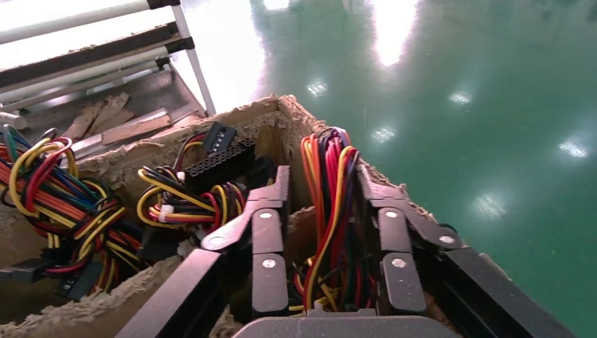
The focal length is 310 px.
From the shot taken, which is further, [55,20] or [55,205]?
[55,20]

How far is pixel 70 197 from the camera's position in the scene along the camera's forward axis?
17.6 cm

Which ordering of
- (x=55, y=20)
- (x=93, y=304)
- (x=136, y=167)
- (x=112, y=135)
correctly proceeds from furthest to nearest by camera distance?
(x=112, y=135), (x=55, y=20), (x=136, y=167), (x=93, y=304)

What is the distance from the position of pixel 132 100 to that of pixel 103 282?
1308mm

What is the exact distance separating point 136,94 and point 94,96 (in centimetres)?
19.9

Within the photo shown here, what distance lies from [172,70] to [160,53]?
685 millimetres

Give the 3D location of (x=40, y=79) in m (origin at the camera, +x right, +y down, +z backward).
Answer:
(-0.607, -0.216, -0.709)

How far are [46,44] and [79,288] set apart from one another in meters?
0.834

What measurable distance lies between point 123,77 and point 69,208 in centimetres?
149.0

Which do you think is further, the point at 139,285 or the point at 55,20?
the point at 55,20

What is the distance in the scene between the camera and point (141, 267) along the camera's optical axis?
20.3 centimetres

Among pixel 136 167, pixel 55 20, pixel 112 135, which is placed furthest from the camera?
pixel 112 135

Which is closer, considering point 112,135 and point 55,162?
point 55,162

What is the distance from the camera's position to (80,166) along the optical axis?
19.1 centimetres

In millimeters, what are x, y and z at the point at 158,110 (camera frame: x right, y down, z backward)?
(-573, -247, -1228)

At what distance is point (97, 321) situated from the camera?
151 millimetres

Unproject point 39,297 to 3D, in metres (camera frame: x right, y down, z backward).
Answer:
(-0.188, 0.090, -0.219)

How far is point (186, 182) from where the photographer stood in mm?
170

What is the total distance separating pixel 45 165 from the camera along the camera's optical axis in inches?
6.34

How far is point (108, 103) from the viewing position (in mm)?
1298

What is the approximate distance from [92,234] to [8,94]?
77.7 centimetres

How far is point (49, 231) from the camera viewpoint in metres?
0.179

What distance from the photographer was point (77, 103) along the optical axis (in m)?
1.324
